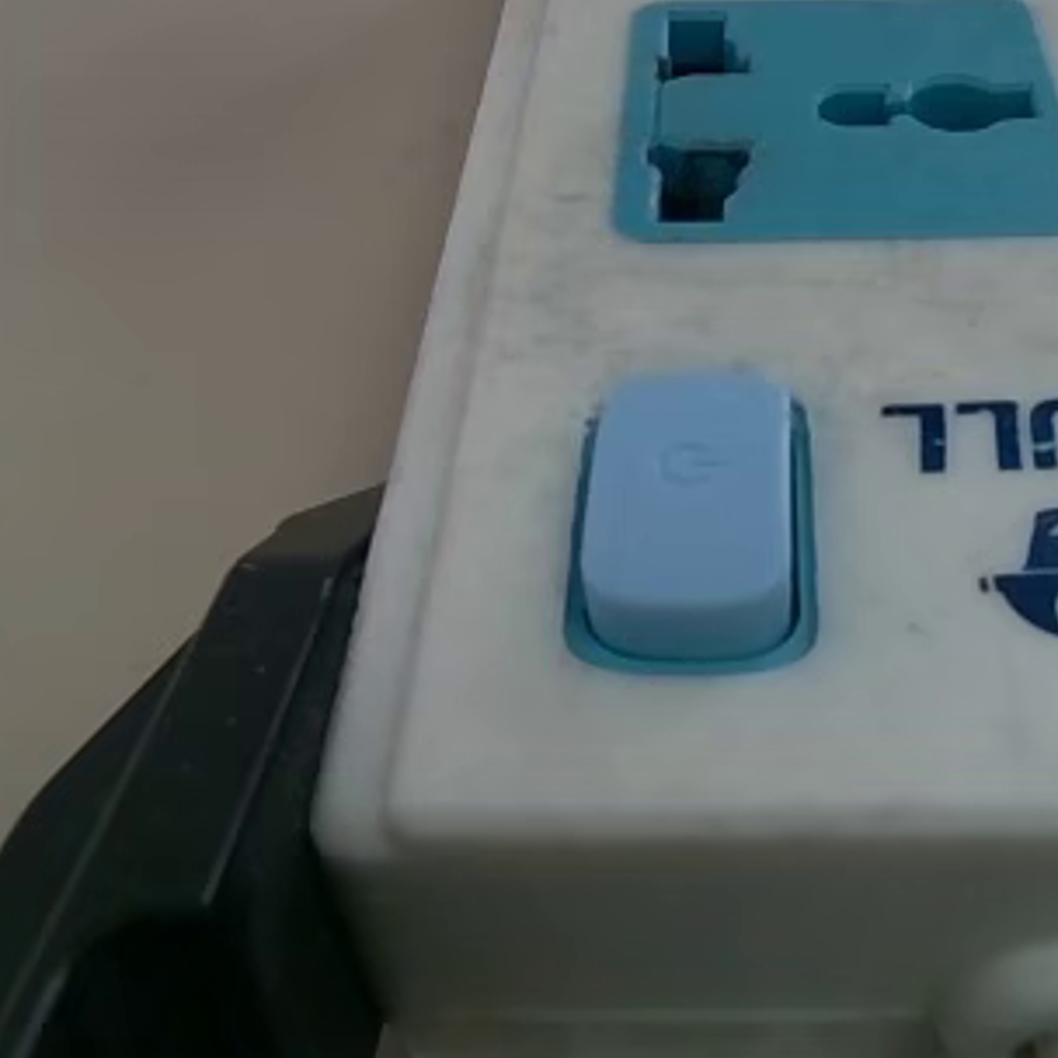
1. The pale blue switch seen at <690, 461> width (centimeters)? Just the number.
1.1
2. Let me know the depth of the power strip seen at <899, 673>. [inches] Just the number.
2.7
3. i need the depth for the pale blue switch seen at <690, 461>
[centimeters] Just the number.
7.4
